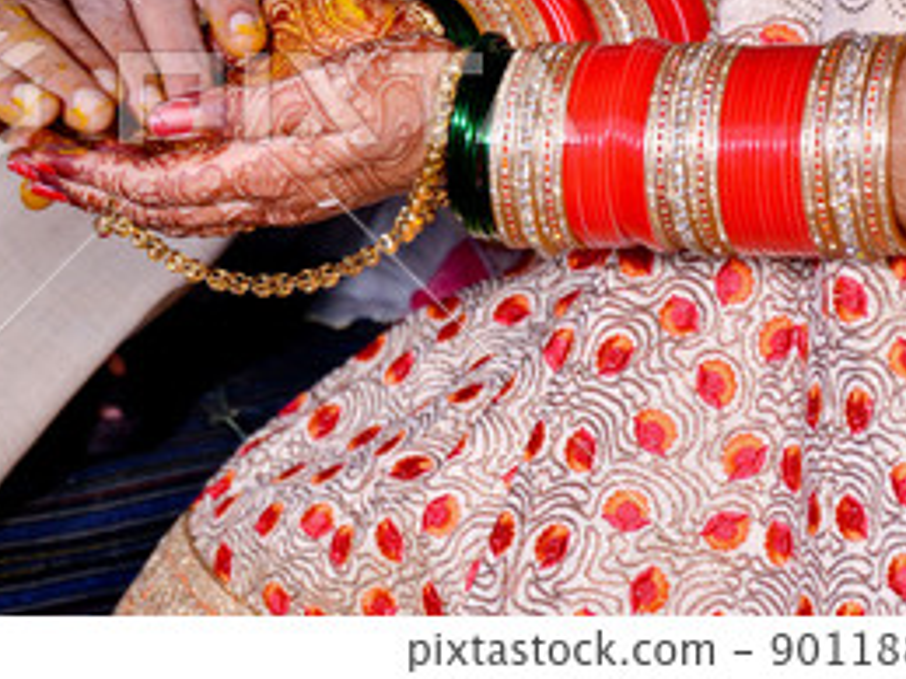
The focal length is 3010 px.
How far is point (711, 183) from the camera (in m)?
0.941
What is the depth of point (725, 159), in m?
0.936
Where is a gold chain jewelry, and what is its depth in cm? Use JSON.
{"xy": [327, 271], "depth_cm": 107.2}
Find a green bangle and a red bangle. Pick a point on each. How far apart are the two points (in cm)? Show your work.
Green bangle: at (473, 138), depth: about 97.1 cm
Red bangle: at (631, 141), depth: about 94.8 cm
Difference across the image: about 4.8 cm
Depth difference = 97.1 - 94.8 = 2.3 cm
Straight-line distance = sqrt(difference across the image^2 + depth difference^2) = sqrt(4.8^2 + 2.3^2) = 5.3 cm
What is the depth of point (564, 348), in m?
1.009
